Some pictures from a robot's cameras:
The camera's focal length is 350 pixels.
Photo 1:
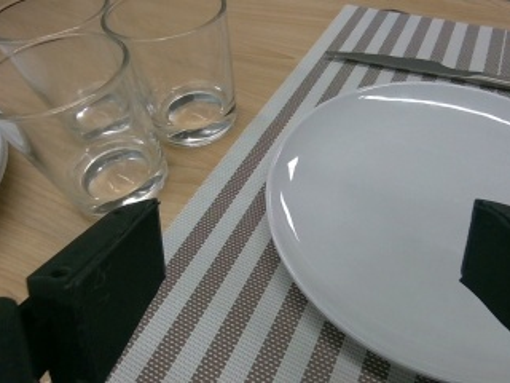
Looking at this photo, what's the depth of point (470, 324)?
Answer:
6 in.
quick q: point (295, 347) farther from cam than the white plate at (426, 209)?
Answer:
No.
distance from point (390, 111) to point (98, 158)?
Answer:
8 in.
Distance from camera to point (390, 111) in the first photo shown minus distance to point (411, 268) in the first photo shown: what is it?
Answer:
3 in.
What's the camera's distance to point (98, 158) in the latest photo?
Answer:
7 in.
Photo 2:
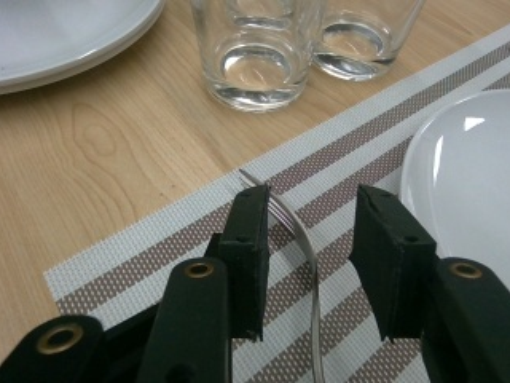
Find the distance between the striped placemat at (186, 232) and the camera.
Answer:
6 in.
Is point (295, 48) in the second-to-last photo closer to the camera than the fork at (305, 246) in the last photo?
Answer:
No.
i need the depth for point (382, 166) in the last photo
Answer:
7 in.
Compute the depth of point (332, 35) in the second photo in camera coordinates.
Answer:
8 in.
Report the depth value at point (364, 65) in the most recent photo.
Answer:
8 in.
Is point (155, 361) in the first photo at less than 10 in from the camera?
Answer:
Yes.
